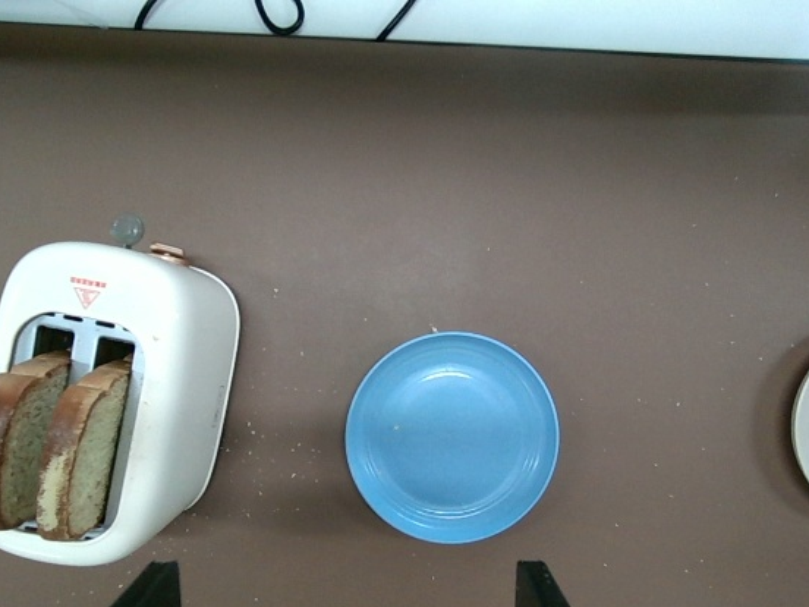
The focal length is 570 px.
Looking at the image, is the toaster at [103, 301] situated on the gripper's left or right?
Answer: left
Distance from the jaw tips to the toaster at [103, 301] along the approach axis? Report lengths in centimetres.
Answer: approx. 21.9 centimetres
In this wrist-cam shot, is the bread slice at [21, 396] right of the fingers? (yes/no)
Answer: no
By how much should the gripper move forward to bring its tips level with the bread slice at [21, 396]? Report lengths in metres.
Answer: approx. 0.167 metres
